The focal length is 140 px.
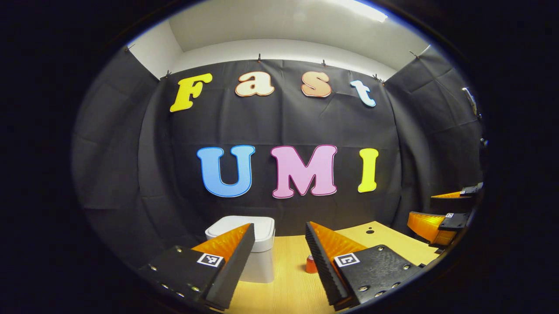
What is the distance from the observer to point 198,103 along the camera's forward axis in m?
0.710

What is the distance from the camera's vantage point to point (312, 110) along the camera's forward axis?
0.734m

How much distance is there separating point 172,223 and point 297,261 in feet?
2.671

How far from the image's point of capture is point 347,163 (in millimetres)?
724

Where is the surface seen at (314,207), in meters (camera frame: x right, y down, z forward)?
(0.197, 0.296, 0.735)

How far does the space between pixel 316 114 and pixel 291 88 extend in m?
0.238

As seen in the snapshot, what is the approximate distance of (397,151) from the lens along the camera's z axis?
735 mm

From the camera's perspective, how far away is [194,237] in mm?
720

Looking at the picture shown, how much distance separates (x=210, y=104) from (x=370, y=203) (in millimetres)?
1240

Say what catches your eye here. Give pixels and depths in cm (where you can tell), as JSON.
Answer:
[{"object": "white desktop bin", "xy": [257, 253]}, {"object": "small red pop can", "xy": [310, 264], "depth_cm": 37.1}]

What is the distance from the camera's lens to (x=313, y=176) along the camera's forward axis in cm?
72.4

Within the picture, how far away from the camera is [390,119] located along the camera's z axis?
0.741 m

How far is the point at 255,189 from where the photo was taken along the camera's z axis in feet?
2.376

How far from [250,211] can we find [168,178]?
574 millimetres

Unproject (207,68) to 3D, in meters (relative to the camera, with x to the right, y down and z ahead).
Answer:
(-0.540, -0.789, 0.720)
